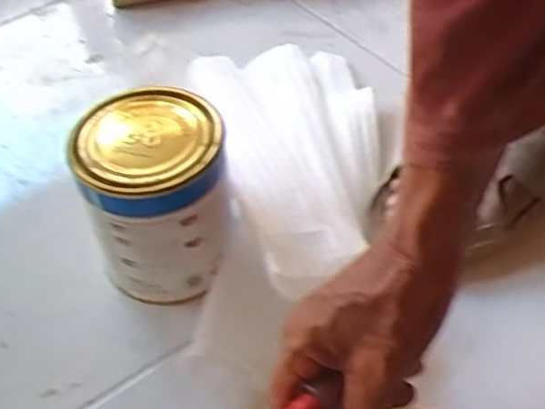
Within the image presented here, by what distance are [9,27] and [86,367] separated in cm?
47.4

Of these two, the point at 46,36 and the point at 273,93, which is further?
the point at 46,36

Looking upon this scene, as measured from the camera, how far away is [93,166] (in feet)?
1.488

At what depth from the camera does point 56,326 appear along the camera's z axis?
532 millimetres

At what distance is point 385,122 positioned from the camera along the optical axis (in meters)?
0.643

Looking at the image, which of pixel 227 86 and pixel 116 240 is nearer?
pixel 116 240

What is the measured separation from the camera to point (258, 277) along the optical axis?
1.573 feet

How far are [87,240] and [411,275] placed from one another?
31.1 cm

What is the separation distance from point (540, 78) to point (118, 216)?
27.5 centimetres

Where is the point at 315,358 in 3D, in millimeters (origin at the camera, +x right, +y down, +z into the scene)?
(22, 79, 353)

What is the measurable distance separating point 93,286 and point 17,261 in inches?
2.96

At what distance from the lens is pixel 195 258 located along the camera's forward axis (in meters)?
0.501

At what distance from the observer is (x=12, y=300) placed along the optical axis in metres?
0.548

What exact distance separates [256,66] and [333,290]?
1.315 ft

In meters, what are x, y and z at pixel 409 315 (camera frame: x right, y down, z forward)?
(0.067, 0.054, 0.338)

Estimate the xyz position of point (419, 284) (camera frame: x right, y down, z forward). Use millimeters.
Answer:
(71, 39, 337)

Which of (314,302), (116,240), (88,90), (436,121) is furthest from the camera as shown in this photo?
(88,90)

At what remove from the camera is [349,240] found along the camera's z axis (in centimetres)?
48.6

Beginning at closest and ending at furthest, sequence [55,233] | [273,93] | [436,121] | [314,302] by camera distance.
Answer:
[436,121] < [314,302] < [55,233] < [273,93]

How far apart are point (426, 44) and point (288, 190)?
231 mm

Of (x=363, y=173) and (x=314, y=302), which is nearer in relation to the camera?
(x=314, y=302)

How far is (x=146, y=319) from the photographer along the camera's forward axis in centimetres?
52.6

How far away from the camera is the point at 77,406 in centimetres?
47.7
